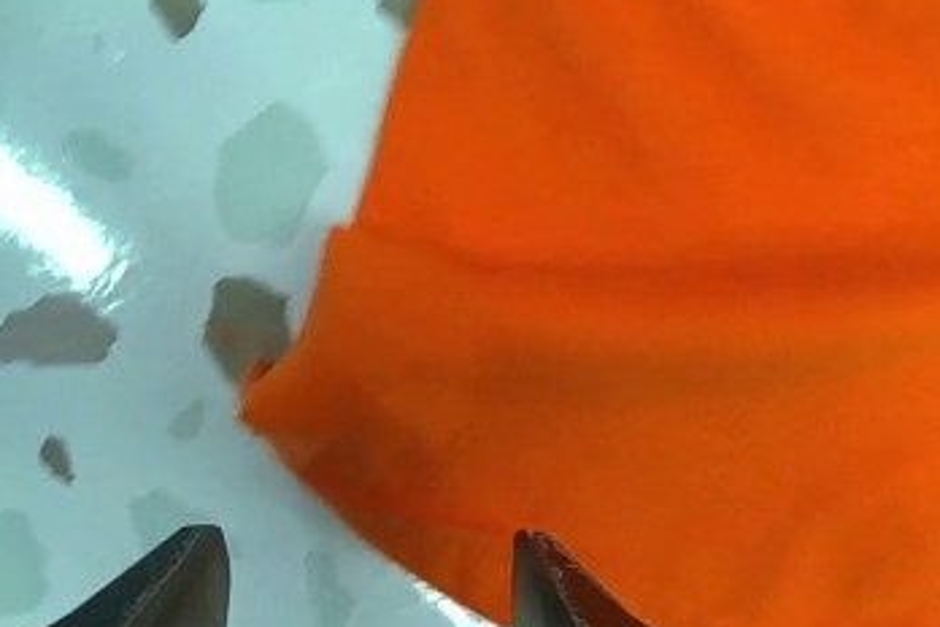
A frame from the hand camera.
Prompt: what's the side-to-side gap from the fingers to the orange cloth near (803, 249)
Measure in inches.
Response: 3.0 in right

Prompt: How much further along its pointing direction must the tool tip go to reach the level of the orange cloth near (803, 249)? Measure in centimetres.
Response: 6.0 cm

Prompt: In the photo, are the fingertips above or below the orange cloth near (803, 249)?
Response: below

